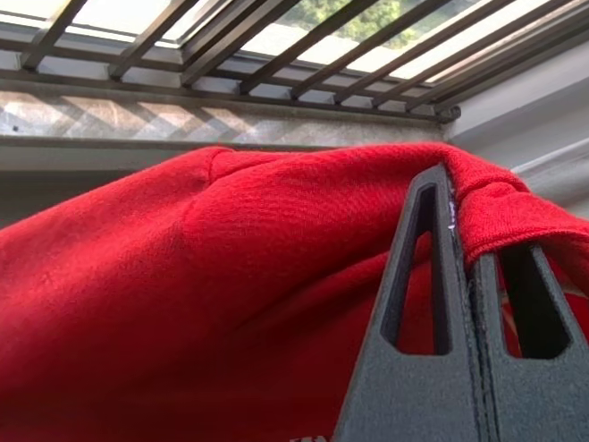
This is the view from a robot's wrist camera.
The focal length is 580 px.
Operator: Between the spot at pixel (130, 131) and the spot at pixel (323, 38), how far is it in cm? Just the number.
Robot: 39.1
Operator: Depth estimate for the spot at pixel (130, 131), please. I need it in cm. Just the number.
Robot: 112.7
Operator: Please report the distance between the lens and the spot at pixel (323, 38). I need it in cm. Just the number.
Robot: 105.6
Operator: Please report the distance between the lens and the spot at pixel (461, 0). I need it in cm. Just the number.
Robot: 105.1
Operator: Compute the depth of the spot at pixel (188, 69) in camera coordinates. I need it in cm. Just the number.
Robot: 112.7
Operator: How far are the spot at pixel (504, 69) and the spot at pixel (461, 0) from each other in cm? Just the number.
Robot: 51.3
Operator: Camera distance of the spot at pixel (504, 69) in cm? Just the number.
Robot: 149.7
Operator: How much further from the lens than the spot at pixel (506, 29) is the spot at pixel (404, 113) in cm? Just the number.
Robot: 37.6
